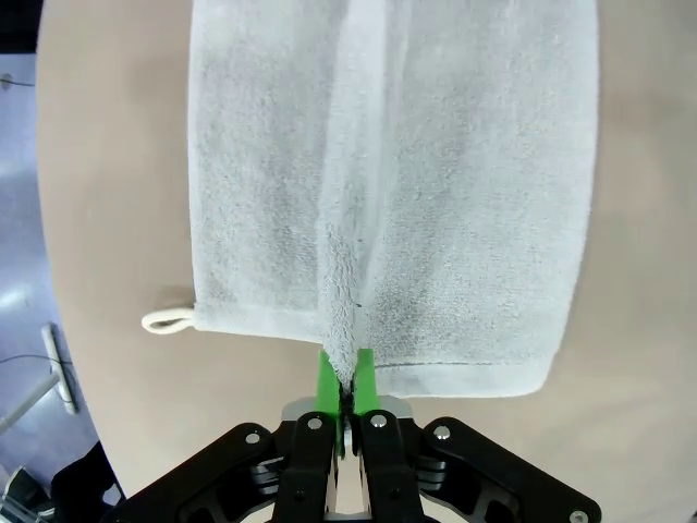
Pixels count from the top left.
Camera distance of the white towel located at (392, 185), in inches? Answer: Approximately 6.6 in
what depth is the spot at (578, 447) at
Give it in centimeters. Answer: Approximately 21.2 cm
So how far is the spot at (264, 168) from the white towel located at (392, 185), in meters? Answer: Approximately 0.059 m
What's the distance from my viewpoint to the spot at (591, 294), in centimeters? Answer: Approximately 17.7 cm
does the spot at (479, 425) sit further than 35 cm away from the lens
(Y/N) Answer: N
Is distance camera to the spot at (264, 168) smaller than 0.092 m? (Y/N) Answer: N
